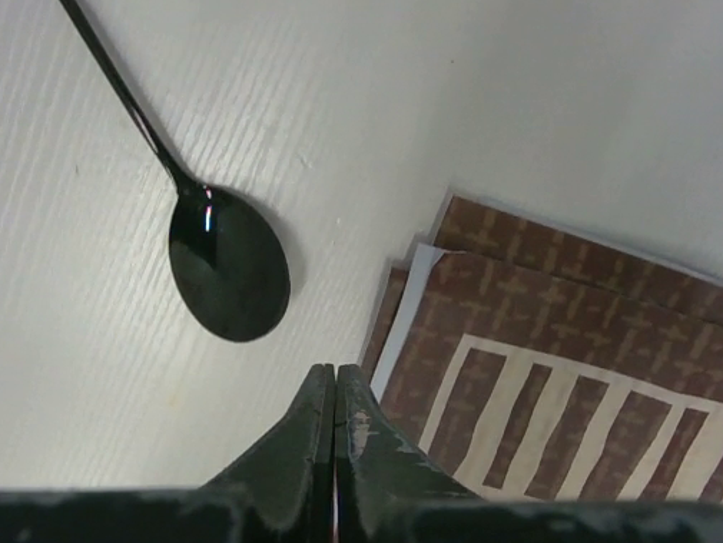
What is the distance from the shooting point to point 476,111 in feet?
0.676

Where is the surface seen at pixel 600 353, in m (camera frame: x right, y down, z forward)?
(0.087, 0.030, 0.226)

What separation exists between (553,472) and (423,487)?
0.184 metres

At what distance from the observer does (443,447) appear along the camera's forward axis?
236mm

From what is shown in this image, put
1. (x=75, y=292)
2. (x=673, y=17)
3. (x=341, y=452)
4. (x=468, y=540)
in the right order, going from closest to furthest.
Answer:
(x=468, y=540) → (x=341, y=452) → (x=673, y=17) → (x=75, y=292)

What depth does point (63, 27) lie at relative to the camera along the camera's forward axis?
0.649ft

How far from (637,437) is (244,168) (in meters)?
0.177

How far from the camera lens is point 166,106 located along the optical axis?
0.205 meters

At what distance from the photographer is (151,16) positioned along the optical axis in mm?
197

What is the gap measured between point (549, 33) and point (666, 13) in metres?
0.037

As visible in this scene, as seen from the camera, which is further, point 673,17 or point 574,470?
point 574,470

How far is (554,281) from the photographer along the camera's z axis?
0.709ft

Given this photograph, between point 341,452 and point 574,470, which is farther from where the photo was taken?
point 574,470

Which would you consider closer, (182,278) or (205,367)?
(182,278)

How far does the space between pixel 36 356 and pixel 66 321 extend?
2.0 centimetres

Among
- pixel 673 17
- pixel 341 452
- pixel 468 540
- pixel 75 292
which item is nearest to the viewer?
pixel 468 540

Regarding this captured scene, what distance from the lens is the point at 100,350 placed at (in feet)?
0.747

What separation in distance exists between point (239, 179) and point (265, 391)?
80mm

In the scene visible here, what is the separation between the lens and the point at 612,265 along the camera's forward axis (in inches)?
8.54

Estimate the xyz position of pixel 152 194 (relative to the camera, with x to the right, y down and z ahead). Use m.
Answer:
(-0.072, -0.027, 0.213)

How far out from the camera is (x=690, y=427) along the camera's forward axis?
0.233 metres

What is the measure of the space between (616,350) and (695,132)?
3.09 inches

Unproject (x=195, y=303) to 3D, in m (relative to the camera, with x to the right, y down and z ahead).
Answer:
(-0.056, 0.011, 0.208)
